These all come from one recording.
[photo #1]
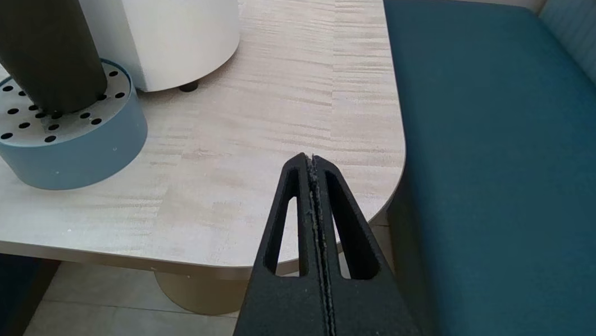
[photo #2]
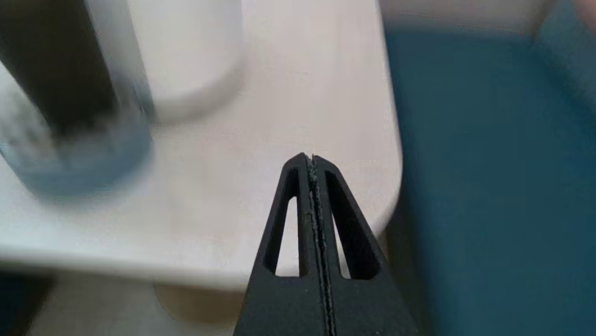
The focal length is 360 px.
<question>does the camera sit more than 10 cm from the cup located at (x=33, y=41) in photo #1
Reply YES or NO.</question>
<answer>YES.</answer>
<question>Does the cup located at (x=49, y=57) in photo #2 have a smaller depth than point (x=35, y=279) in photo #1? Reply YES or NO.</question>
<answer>YES.</answer>
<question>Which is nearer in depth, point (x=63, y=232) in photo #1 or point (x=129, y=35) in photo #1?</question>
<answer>Point (x=63, y=232) in photo #1.</answer>
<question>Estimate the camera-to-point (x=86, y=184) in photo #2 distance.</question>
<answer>29.2 cm.</answer>
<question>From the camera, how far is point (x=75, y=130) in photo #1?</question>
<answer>26.6 cm.</answer>
